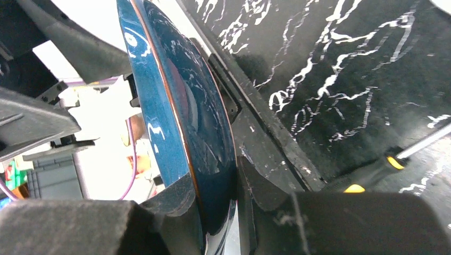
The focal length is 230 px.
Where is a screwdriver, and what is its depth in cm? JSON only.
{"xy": [356, 181], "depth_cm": 23.2}
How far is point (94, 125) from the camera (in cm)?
43.8
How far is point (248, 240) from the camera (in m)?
0.069
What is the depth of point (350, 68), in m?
0.239
